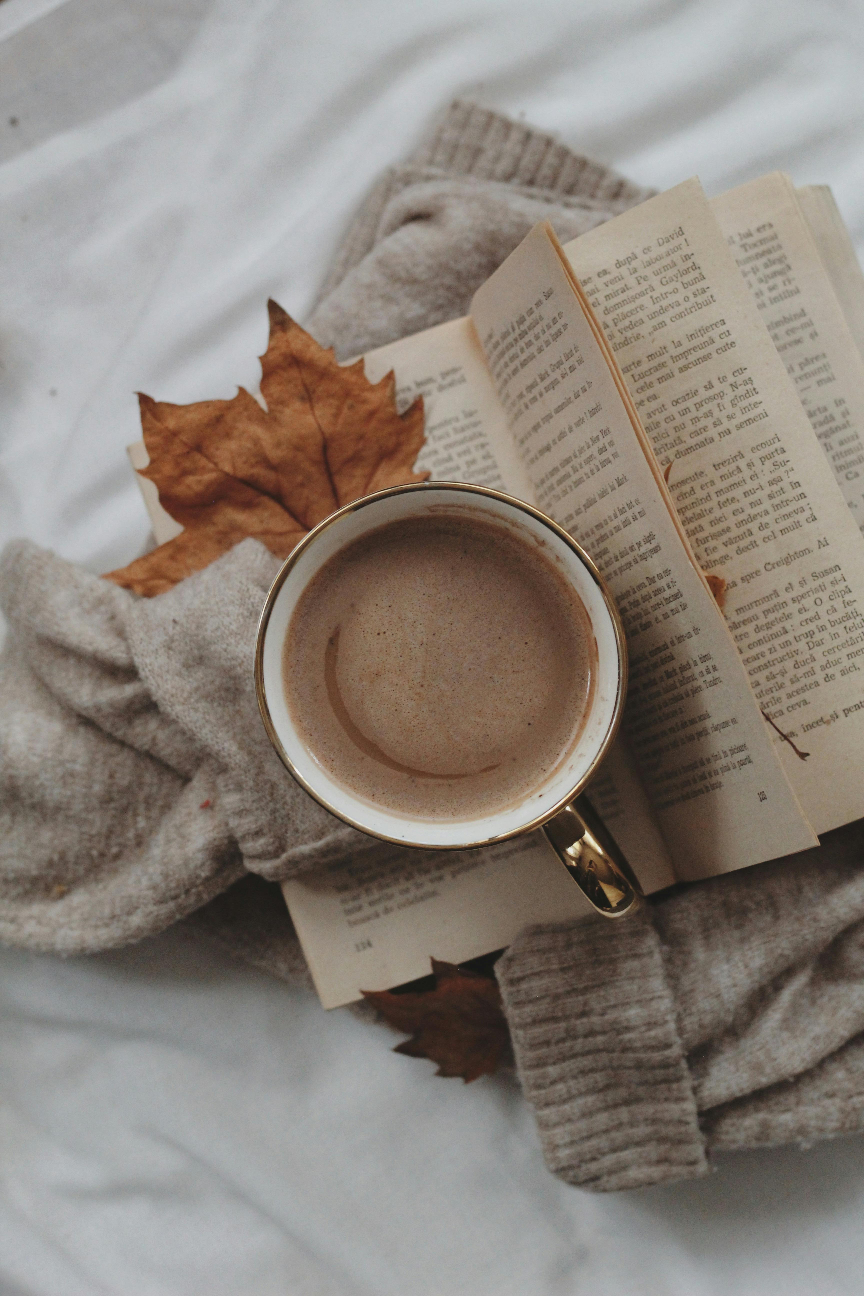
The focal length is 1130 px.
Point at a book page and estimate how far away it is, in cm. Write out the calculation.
Location: (637, 568)
Opposite edges: (513, 257), (751, 863)
Span in the image = sqrt((751 - 513)^2 + (863 - 257)^2) = 651 px
Real span: about 17.4 cm
Distance from the camera = focal length * real span / span in the image = 1130 * 17.4 / 651 = 30.2 cm
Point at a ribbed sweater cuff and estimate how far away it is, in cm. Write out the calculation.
Location: (602, 1054)
Opposite edges: (561, 924), (641, 1186)
Span in the image = sqrt((641 - 561)^2 + (1186 - 924)^2) = 274 px
Real span: about 7.9 cm
Distance from the camera = focal length * real span / span in the image = 1130 * 7.9 / 274 = 32.6 cm
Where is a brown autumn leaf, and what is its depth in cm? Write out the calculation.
Location: (271, 456)
Opposite edges: (108, 573), (393, 384)
Span in the image = sqrt((393 - 108)^2 + (573 - 384)^2) = 342 px
Real span: about 10.2 cm
Distance from the camera = focal length * real span / span in the image = 1130 * 10.2 / 342 = 33.7 cm
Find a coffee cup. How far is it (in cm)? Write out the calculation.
Location: (539, 797)
Opposite edges: (329, 517), (632, 910)
Span in the image = sqrt((632 - 329)^2 + (910 - 517)^2) = 496 px
Real span: about 12.9 cm
Distance from the camera = focal length * real span / span in the image = 1130 * 12.9 / 496 = 29.4 cm
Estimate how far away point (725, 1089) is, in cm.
32.0
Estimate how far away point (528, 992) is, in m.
0.324
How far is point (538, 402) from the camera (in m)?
0.315
